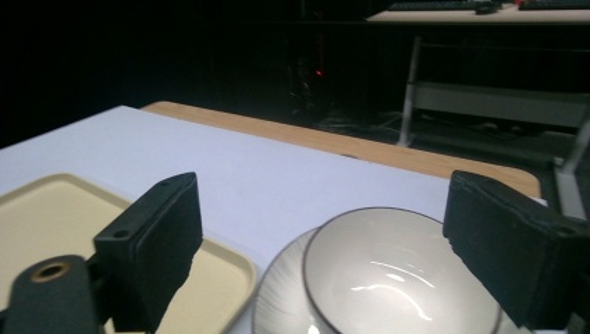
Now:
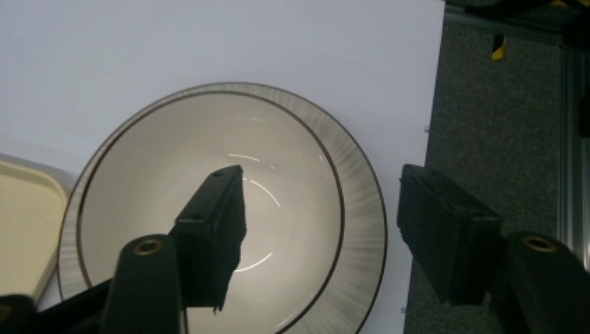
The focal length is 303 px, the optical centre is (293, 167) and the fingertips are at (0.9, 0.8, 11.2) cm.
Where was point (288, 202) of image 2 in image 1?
[432, 311]
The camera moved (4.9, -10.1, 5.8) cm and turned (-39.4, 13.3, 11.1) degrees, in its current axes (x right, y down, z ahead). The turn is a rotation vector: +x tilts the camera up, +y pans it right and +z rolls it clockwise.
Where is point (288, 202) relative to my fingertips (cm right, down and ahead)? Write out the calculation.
Same point in image 1: (432, 311)
Lens distortion: small
Without the rotation = (432, 311) rotated by (39.4, -13.3, -11.1) degrees = (350, 70)
Parallax in y = 70 − 202 = -132 px
Pixels from centre = 70 − 167 = -97 px
Depth = (focal length × move down − pixels from centre × move ahead) / parallax = (303 × (-10.1) − (-97) × 5.8) / (-132) = (-3060.3 − (-562.6)) / (-132) = -2497.7 / (-132) = 18.9 cm
Right of the camera = (x − centre x) × depth / focal length = (288 − 293) × 18.9 / 303 = -0.3 cm
Down from the camera = (y − centre y) × depth / focal length = (202 − 167) × 18.9 / 303 = 2.2 cm
Offset = (right, down, depth) − fingertips = (-0.3, 2.2, 18.9) − (0.9, 0.8, 11.2) = (-1.2, 1.4, 7.7) cm
Between the fingers? no
